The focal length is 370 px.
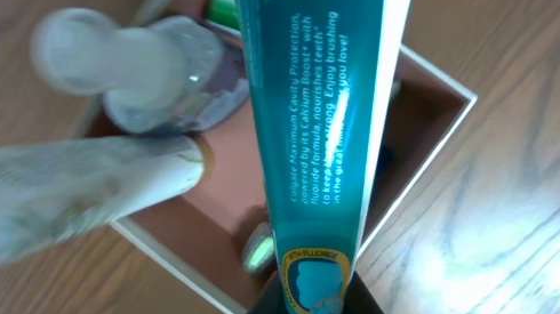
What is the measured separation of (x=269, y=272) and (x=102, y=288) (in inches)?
6.75

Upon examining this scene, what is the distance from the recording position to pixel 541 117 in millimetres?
267

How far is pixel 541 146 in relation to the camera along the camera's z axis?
0.882ft

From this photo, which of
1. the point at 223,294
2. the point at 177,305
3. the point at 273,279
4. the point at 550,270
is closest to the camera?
the point at 273,279

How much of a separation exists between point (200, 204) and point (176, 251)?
74 millimetres

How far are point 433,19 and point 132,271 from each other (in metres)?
0.338

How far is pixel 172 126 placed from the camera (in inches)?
9.39

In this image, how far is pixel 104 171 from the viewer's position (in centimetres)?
18.8

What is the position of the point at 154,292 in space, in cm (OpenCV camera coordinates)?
(-11.4, 12.4, 34.6)

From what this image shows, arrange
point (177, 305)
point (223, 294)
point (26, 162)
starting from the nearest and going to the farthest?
point (26, 162) → point (223, 294) → point (177, 305)

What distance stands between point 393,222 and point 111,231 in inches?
9.95

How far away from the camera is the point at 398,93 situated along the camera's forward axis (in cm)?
28.4

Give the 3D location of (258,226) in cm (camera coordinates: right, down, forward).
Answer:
(-1.7, 5.8, 31.1)

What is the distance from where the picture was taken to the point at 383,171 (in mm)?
288

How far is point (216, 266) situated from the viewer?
0.270m

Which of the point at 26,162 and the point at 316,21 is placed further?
the point at 26,162

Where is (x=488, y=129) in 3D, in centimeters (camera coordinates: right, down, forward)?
(16.2, -2.1, 27.6)

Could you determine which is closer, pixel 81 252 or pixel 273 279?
pixel 273 279

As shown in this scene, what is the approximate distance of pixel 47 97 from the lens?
1.159 feet

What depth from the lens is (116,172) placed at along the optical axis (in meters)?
0.195

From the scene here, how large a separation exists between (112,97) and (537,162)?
0.297 metres

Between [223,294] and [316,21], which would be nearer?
[316,21]

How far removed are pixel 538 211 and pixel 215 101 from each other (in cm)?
25.7
